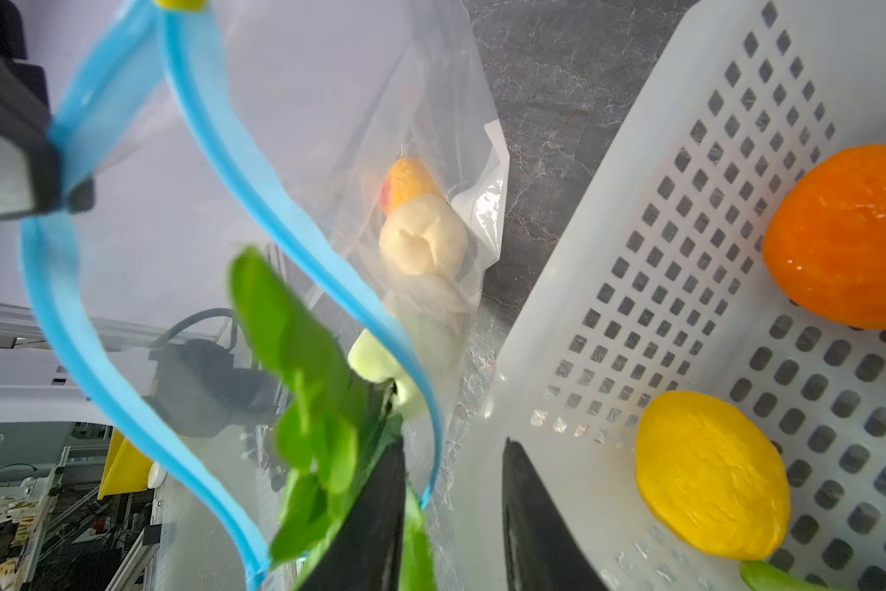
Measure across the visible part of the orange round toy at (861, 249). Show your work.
True size ≈ 6.0 cm
Edge pixels: (861, 146), (861, 328)
Apparent size = 328 - 146 = 182 px
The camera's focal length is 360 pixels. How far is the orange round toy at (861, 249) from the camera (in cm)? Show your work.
Depth = focal length * true size / apparent size = 360 * 6.0 / 182 = 11.9 cm
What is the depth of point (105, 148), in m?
0.083
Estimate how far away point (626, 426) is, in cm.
16.8
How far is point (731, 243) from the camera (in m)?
0.156
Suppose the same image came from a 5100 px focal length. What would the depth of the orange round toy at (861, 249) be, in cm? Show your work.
Depth = focal length * true size / apparent size = 5100 * 6.0 / 182 = 168.1 cm
